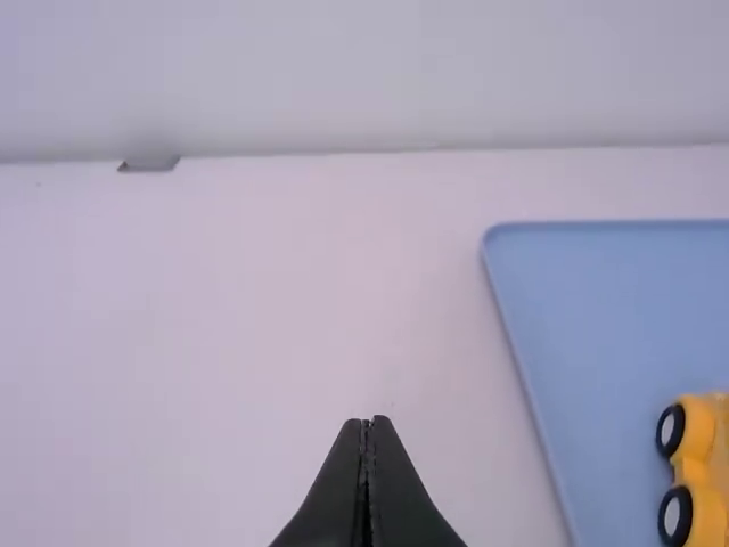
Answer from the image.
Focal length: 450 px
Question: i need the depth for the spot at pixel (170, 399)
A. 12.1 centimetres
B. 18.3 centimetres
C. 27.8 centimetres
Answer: C. 27.8 centimetres

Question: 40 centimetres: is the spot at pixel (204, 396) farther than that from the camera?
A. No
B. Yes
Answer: A. No

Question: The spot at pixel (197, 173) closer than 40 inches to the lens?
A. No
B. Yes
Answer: B. Yes

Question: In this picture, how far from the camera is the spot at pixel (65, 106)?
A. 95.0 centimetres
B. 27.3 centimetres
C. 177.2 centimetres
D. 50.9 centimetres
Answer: D. 50.9 centimetres

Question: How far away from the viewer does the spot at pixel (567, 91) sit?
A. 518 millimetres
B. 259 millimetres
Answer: A. 518 millimetres

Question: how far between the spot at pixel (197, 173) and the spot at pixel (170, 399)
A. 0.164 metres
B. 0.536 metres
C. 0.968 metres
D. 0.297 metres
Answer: D. 0.297 metres

